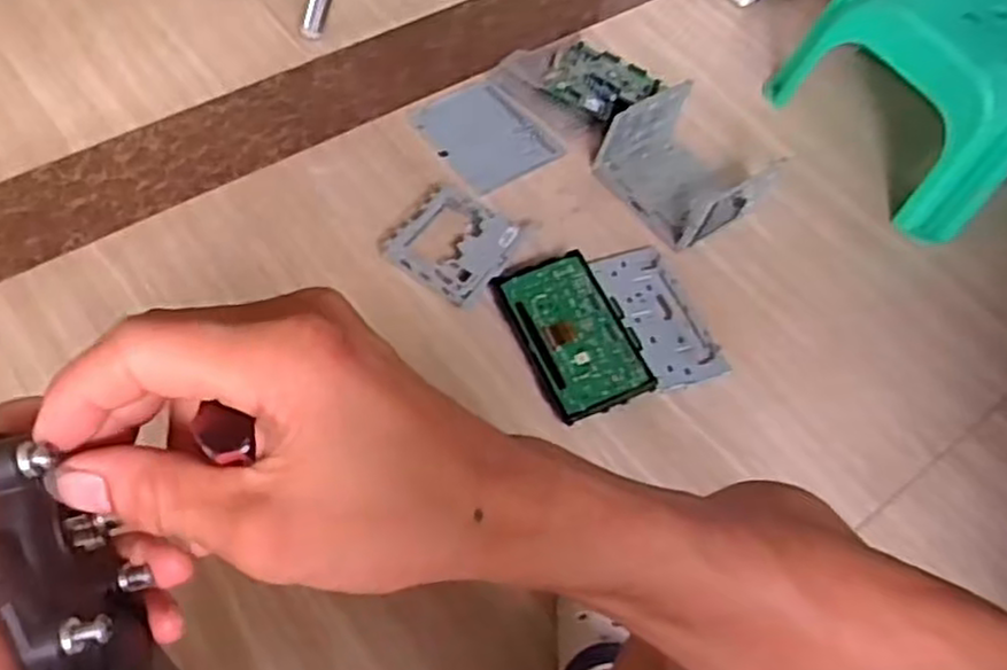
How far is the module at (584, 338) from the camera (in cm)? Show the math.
Edge pixels: (536, 262), (610, 410)
Physical span ~ 19.7 cm
Span in the image = sqrt((610 - 536)**2 + (410 - 262)**2) = 165 px
Focal length ~ 830 px
Distance from the camera = focal length * physical span / span in the image = 830 * 19.7 / 165 = 99.1 cm
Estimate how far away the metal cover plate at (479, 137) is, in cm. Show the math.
Edge pixels: (446, 94), (524, 176)
Physical span ~ 15.7 cm
Span in the image = sqrt((524 - 446)**2 + (176 - 94)**2) = 113 px
Distance from the camera = focal length * physical span / span in the image = 830 * 15.7 / 113 = 115.3 cm
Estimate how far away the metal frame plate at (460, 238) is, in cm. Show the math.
Edge pixels: (407, 215), (501, 272)
Physical span ~ 13.8 cm
Span in the image = sqrt((501 - 407)**2 + (272 - 215)**2) = 110 px
Distance from the camera = focal length * physical span / span in the image = 830 * 13.8 / 110 = 104.1 cm
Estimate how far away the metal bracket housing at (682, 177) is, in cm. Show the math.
Edge pixels: (620, 112), (729, 225)
Physical span ~ 20.4 cm
Span in the image = sqrt((729 - 620)**2 + (225 - 112)**2) = 157 px
Distance from the camera = focal length * physical span / span in the image = 830 * 20.4 / 157 = 107.8 cm
